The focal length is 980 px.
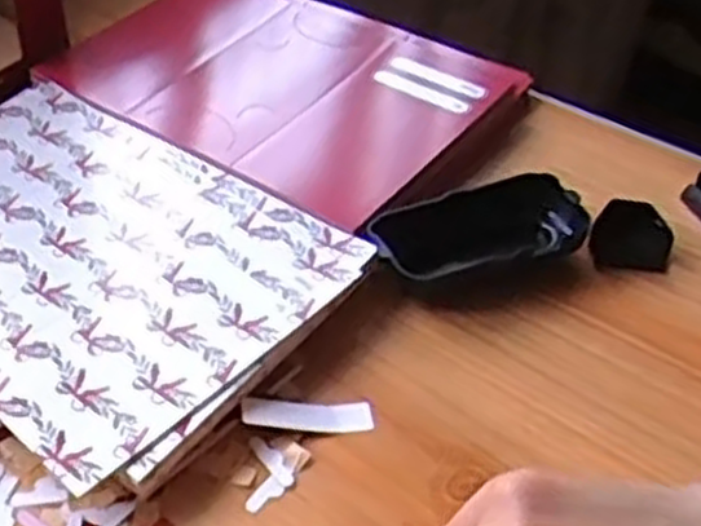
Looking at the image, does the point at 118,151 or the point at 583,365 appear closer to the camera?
the point at 583,365

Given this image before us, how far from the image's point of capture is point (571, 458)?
44.9cm

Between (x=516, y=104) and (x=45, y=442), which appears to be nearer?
(x=45, y=442)

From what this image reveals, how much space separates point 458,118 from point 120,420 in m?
0.29

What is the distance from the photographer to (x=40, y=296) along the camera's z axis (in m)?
0.47

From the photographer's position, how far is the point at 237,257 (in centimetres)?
50.1

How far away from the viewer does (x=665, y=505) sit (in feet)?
1.08

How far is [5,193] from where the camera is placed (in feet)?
1.73

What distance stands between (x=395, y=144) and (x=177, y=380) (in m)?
0.24

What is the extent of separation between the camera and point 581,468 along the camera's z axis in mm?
449

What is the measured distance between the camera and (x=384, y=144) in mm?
616

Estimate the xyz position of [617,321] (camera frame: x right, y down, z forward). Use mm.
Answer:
(129, 27, 508)

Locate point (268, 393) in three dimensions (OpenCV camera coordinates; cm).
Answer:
(-3.9, 6.0, 46.3)

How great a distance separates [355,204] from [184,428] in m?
0.24

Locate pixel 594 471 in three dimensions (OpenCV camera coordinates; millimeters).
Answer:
(102, 87, 448)

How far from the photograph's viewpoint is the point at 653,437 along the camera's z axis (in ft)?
1.50

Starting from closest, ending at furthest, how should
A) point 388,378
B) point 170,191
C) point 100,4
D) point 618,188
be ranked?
point 388,378, point 170,191, point 618,188, point 100,4

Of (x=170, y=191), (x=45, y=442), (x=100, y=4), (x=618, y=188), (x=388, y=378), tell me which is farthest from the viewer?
(x=100, y=4)

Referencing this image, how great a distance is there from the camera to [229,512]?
42.1cm

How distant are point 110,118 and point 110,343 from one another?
0.18 meters

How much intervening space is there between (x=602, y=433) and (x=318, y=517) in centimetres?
13.2

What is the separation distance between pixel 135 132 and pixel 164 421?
211 mm

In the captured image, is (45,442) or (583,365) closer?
(45,442)
